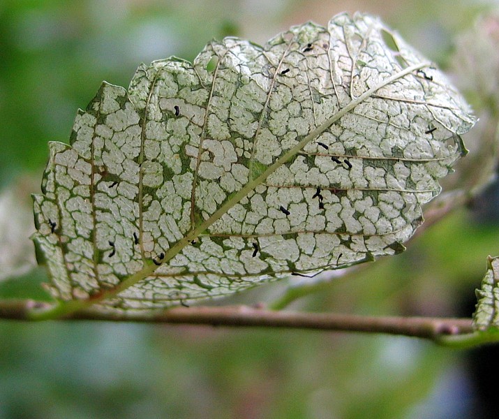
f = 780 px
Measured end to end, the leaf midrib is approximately 4.7 centimeters.
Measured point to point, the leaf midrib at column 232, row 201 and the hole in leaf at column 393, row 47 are 4.9 centimeters apart.
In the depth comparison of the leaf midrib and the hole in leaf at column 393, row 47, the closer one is the leaf midrib.
